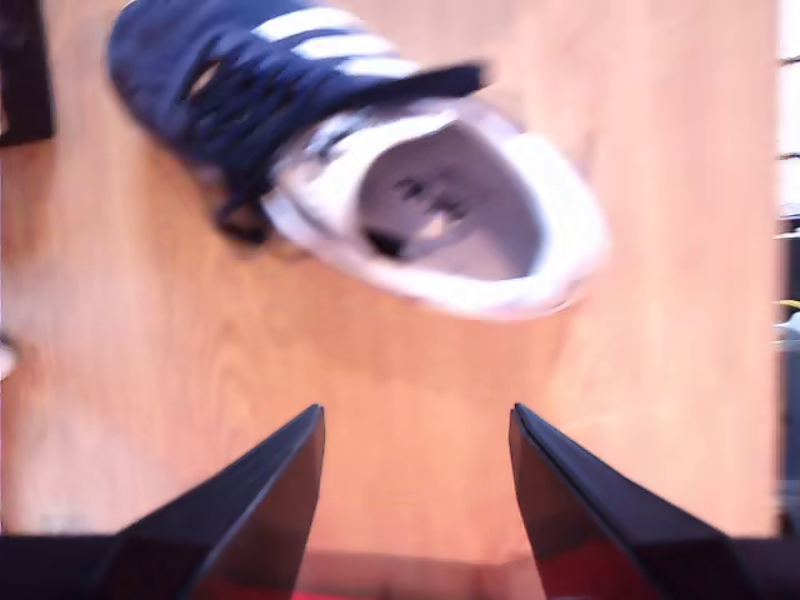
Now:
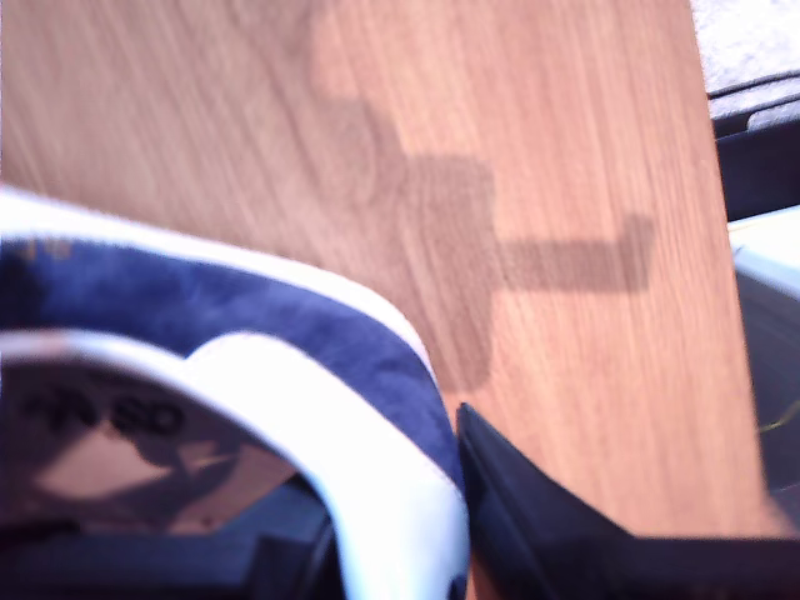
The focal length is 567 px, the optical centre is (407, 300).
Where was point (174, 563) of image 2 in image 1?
on the gripper
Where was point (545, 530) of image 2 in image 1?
on the gripper
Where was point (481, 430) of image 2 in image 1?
on the gripper
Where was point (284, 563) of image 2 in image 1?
on the gripper
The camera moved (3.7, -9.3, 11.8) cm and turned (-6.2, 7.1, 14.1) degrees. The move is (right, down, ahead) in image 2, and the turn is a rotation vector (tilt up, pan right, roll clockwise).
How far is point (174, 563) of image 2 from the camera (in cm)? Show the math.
Same point in image 1: it moves with the camera, so can't triangulate
Estimated depth ≈ 5.5 cm
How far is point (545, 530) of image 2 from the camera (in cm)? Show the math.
Same point in image 1: it moves with the camera, so can't triangulate
Estimated depth ≈ 7.9 cm
